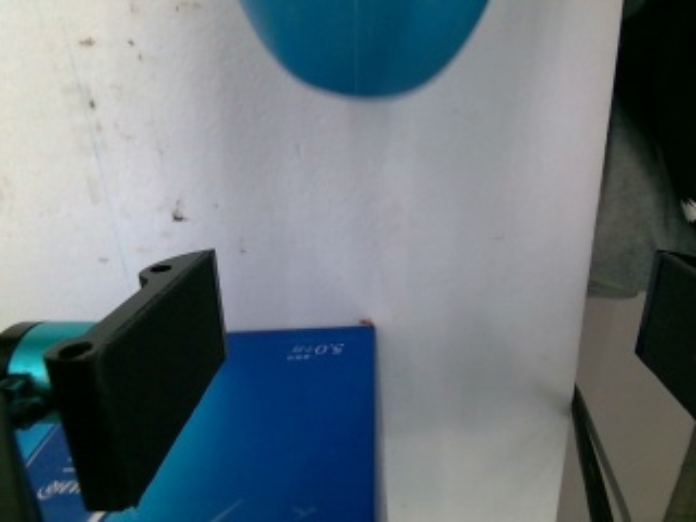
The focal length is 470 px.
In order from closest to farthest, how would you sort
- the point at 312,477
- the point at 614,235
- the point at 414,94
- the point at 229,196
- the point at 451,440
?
the point at 312,477
the point at 414,94
the point at 229,196
the point at 451,440
the point at 614,235

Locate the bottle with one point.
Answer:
(364, 44)

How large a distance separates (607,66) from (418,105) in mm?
109

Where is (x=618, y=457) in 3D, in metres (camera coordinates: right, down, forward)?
(0.685, 0.499, 1.133)

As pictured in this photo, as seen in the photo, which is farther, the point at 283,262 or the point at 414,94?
the point at 283,262

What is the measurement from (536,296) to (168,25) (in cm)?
27.1

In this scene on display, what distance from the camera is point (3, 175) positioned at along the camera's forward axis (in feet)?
0.961

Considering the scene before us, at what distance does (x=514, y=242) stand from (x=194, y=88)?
21.0 cm

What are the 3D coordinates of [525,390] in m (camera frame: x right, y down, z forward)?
(0.129, 0.094, 0.332)

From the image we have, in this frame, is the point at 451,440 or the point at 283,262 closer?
the point at 283,262

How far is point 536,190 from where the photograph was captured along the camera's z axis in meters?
0.279

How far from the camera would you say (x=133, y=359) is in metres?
0.073

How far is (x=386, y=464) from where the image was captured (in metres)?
0.360

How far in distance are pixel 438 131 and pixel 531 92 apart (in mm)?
57

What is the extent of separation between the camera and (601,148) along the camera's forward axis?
26.8 centimetres

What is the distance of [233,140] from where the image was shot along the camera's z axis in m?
0.278

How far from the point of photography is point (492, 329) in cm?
31.5

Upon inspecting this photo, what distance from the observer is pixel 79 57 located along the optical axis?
10.49 inches
